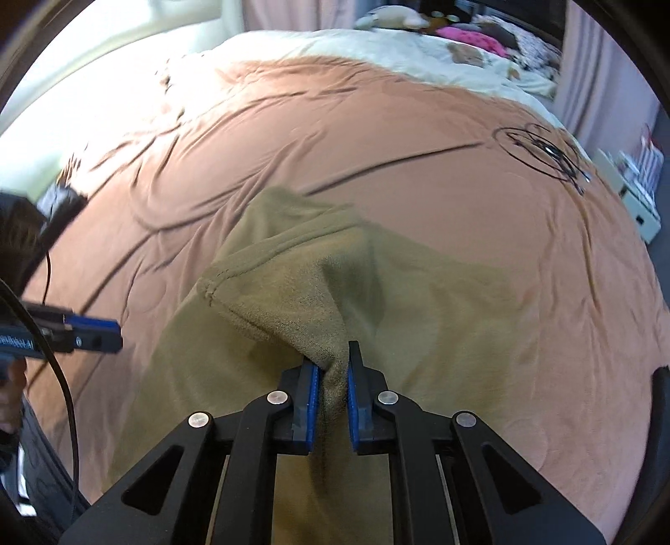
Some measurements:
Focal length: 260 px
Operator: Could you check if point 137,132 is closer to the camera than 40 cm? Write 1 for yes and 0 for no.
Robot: 0
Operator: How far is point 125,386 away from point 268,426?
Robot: 223 mm
